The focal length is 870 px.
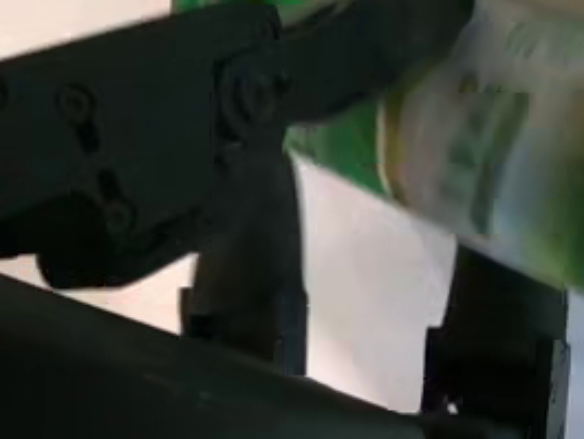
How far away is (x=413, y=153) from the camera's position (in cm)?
16.4

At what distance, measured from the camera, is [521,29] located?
154 millimetres

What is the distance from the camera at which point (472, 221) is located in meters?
0.155

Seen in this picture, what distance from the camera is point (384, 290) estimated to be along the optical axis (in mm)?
316

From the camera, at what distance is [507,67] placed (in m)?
0.151

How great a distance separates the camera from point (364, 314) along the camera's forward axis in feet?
1.128

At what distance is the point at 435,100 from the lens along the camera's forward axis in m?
0.158

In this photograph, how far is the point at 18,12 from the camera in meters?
0.367
